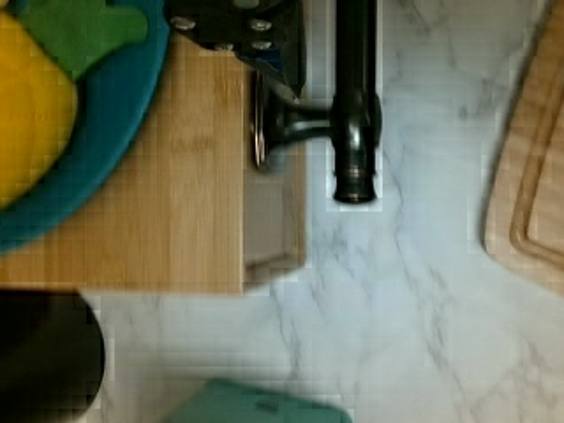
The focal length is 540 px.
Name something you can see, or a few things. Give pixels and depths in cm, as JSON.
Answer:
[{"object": "handle", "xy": [355, 97], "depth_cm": 27.6}]

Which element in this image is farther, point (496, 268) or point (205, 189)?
point (496, 268)

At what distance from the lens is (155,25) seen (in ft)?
0.794

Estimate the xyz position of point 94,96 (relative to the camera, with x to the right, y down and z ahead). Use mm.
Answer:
(-89, -55, 268)

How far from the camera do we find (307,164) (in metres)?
0.376

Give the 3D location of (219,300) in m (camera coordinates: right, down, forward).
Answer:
(-0.045, 0.064, 0.398)

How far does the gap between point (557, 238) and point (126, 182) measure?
250mm

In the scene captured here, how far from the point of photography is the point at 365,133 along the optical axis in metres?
0.275

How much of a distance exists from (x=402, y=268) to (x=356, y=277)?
0.105 feet

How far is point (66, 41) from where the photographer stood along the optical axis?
9.51 inches

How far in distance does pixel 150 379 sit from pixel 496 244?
0.869ft

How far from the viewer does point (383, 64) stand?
14.21 inches

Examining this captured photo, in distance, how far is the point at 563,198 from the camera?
31.8 cm

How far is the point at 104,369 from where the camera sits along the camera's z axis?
42.1cm

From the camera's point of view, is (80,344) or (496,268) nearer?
(496,268)

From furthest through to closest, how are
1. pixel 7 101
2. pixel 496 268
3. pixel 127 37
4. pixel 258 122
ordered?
pixel 496 268, pixel 258 122, pixel 127 37, pixel 7 101

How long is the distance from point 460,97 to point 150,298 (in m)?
0.262

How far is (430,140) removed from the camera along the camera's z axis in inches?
13.93
